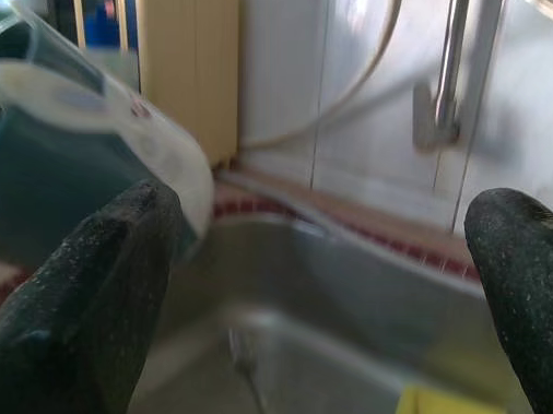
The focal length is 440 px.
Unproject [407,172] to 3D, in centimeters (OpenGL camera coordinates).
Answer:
(14.8, 4.0, -49.5)

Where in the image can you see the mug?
(42,170)

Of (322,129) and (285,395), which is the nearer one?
(285,395)

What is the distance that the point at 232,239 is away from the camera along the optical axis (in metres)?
0.513

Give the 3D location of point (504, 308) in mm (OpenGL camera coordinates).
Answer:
(43, -19, -83)

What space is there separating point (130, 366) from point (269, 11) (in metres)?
0.552

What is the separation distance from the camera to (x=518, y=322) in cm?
7.8

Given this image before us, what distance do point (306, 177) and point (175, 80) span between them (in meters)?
0.207

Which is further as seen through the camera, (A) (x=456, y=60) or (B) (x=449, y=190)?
(B) (x=449, y=190)

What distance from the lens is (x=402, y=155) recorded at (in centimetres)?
49.3

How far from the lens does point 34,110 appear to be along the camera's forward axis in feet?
0.464

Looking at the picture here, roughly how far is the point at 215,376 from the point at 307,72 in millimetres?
368

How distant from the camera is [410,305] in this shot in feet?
1.439

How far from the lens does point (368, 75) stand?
17.94 inches

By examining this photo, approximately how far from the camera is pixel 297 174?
0.590m

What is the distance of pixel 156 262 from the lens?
0.085 metres

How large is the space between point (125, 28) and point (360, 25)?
256 millimetres
